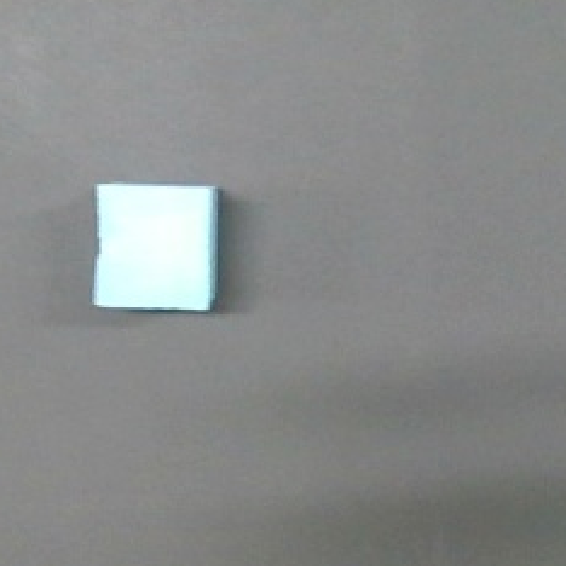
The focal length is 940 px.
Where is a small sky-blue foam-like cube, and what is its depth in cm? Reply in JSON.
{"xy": [156, 228], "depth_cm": 50.1}
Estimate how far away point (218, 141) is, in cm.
51.9
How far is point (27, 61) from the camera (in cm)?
50.9
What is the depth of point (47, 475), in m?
0.568
